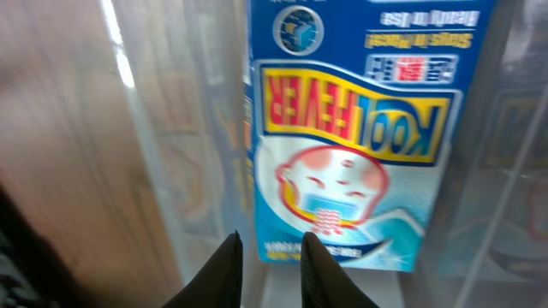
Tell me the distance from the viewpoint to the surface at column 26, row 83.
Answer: About 0.20 m.
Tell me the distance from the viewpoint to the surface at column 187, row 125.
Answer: About 0.20 m.
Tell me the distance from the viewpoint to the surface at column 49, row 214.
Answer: About 0.27 m.
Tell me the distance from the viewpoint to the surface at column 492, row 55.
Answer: About 0.14 m.
